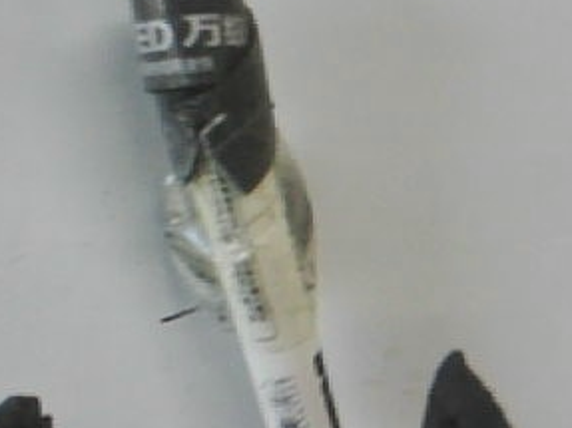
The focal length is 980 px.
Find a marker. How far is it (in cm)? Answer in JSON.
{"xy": [240, 221], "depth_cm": 17.5}
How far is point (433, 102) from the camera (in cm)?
19.8
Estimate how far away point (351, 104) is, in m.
0.196
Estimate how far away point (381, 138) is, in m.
0.199
